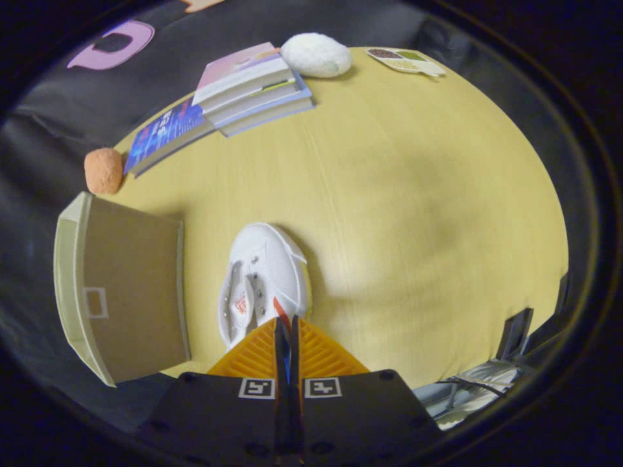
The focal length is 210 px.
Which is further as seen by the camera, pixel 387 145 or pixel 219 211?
pixel 219 211

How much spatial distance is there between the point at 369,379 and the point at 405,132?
0.323 meters

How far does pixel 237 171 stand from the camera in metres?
0.303

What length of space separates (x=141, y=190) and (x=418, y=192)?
527mm

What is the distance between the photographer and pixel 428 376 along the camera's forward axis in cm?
18.9

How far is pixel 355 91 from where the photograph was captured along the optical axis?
0.289 m

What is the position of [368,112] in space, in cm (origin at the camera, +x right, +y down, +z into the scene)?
(9.4, -21.7, 27.6)

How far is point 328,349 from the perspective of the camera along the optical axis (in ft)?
0.327

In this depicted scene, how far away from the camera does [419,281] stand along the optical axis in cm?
22.1

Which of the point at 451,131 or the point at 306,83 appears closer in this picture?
the point at 451,131

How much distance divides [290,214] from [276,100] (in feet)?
0.719

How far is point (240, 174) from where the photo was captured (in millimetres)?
301

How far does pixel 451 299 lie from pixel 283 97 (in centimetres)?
40.6

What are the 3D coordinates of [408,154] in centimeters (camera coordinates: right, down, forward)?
(13.3, -12.3, 24.8)

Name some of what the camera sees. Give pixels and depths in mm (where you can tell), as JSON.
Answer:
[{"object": "table", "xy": [420, 214], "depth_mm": 233}, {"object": "white shoe", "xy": [267, 272]}]

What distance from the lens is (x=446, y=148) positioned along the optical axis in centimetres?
23.6

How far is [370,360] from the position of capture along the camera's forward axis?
0.213 m
